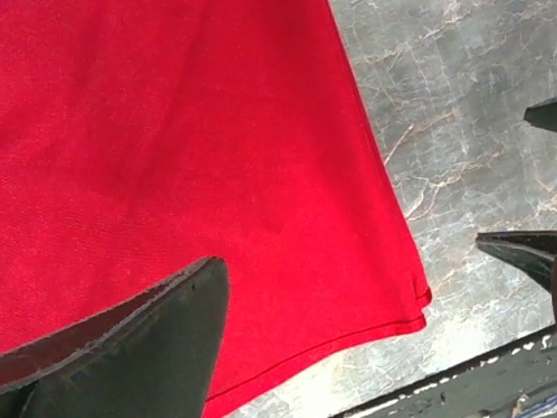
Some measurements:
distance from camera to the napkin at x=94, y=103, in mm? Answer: Its depth is about 261 millimetres.
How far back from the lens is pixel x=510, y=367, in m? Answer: The camera is 0.39 metres from pixel x=510, y=367.
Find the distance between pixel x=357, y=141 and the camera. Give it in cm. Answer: Looks like 30 centimetres.
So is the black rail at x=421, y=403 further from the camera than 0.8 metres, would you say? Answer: no
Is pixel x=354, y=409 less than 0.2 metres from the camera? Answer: no
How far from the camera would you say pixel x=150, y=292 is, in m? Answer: Somewhere near 0.12 metres.
